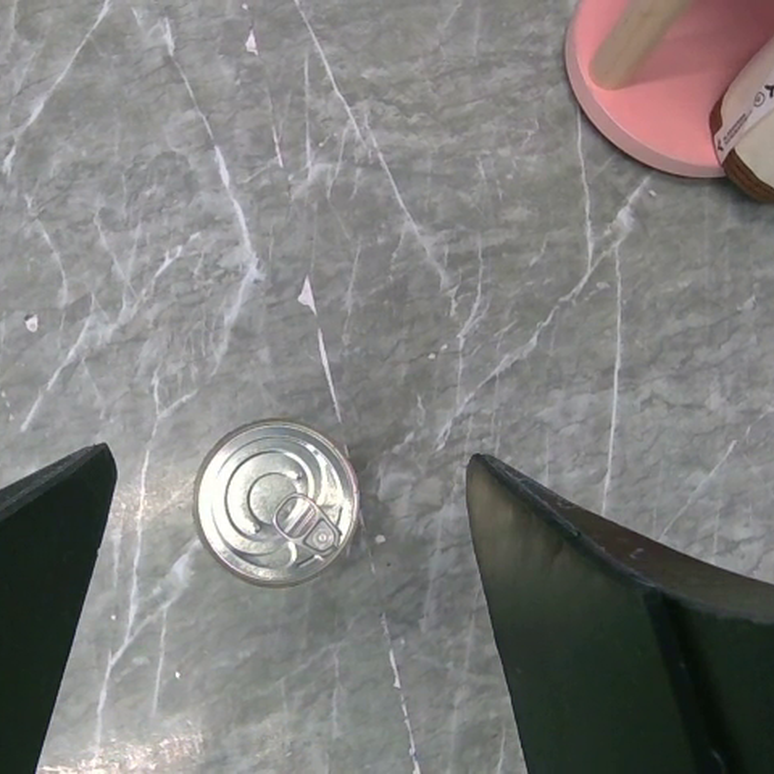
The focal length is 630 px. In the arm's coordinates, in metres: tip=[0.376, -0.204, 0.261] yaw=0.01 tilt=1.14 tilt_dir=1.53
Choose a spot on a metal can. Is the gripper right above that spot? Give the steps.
Metal can: at (276, 487)
Spot straight below the gripper: (273, 507)
Gap right in the image ~ 0.001 m
Gap up in the image ~ 0.008 m
Image right, in the arm's axes = (cos(yaw), sin(yaw)) = (cos(0.01), sin(0.01)) = (1.000, 0.010)
Image up, in the arm's axes = (-sin(yaw), cos(yaw)) = (-0.010, 1.000)
Move = gap right * image right + gap up * image up = 0.001 * (1.000, 0.010) + 0.008 * (-0.010, 1.000) = (0.001, 0.008) m
Goal = tip + move = (0.376, -0.204) + (0.001, 0.008) = (0.377, -0.196) m
Distance to move = sqrt(0.001**2 + 0.008**2) = 0.008 m
Lined up (within 0.02 m)? 0.008 < 0.02, so yes
